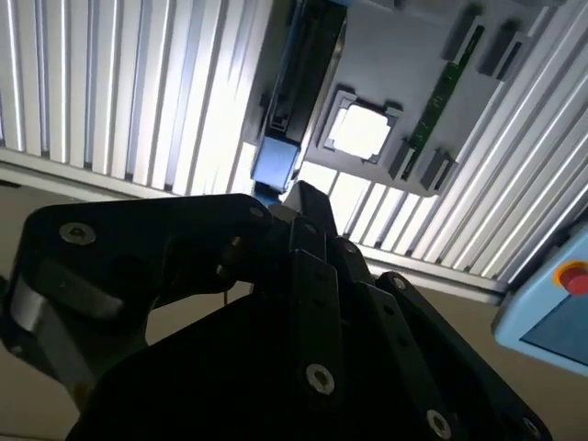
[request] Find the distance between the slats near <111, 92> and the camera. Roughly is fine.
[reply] 33 cm
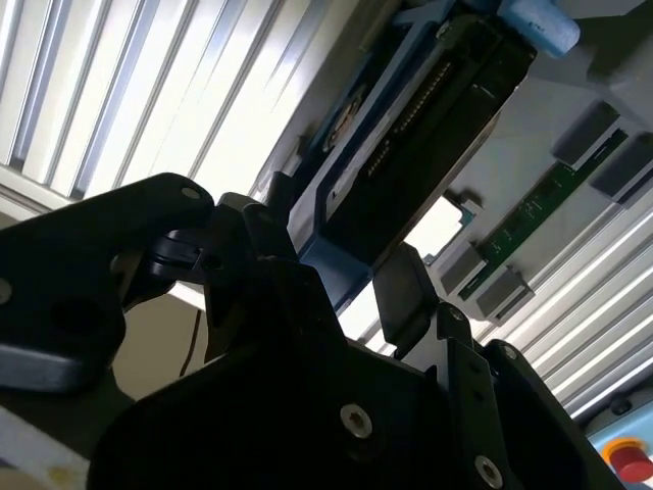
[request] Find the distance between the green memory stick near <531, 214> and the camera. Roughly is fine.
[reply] 25 cm
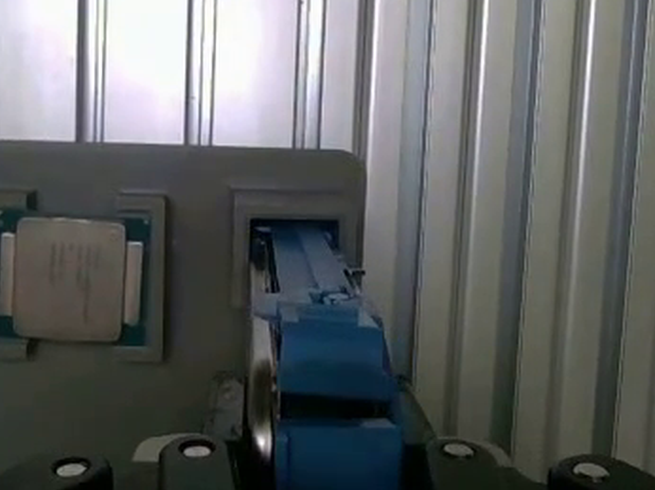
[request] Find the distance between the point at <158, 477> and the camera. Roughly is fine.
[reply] 11 cm
